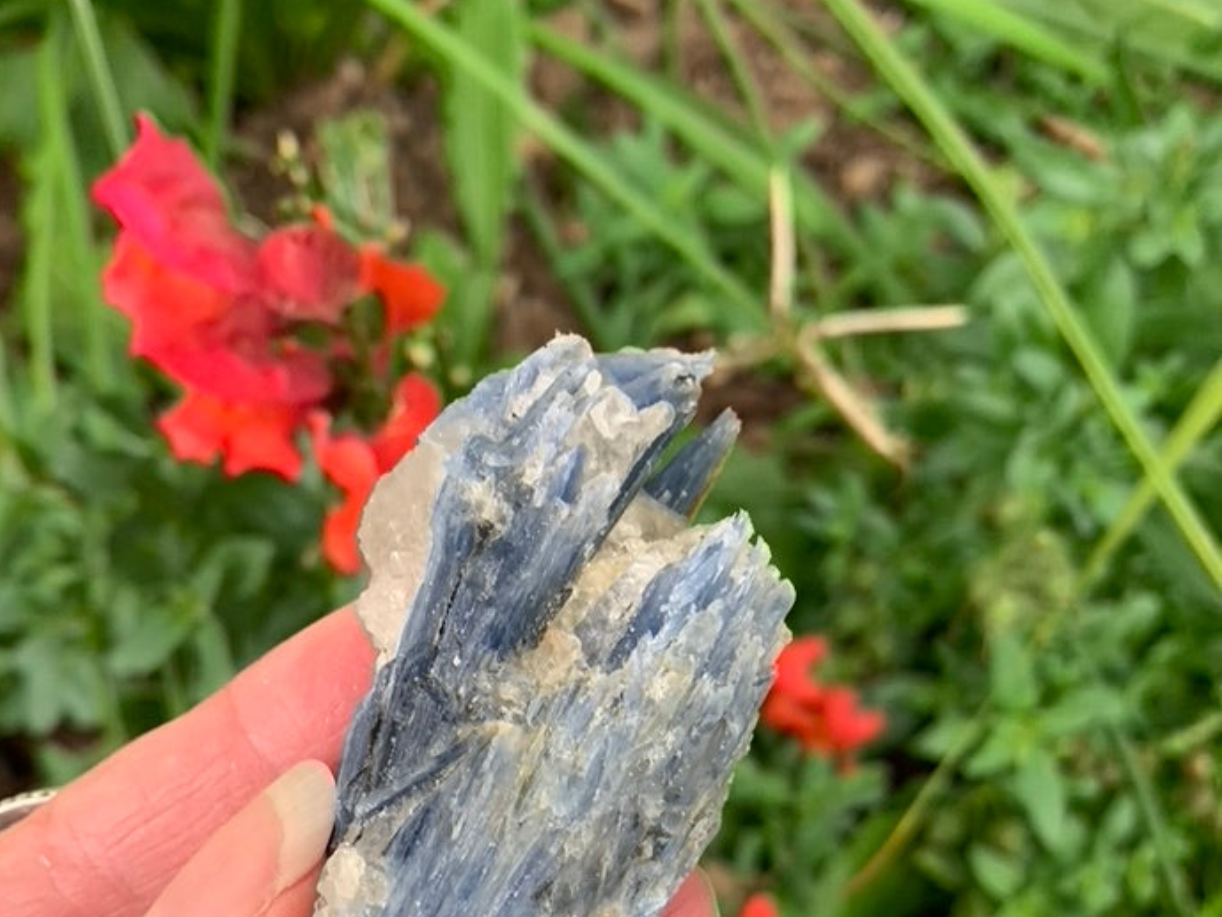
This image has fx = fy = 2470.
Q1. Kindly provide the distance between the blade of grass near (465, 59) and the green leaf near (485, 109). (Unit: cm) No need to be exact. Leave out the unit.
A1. 6

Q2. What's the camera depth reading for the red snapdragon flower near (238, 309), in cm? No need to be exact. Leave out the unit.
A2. 34

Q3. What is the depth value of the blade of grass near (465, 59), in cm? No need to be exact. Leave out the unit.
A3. 37

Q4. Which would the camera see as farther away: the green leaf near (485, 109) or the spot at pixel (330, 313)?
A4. green leaf near (485, 109)

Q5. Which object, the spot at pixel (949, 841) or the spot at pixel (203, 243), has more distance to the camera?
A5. spot at pixel (949, 841)

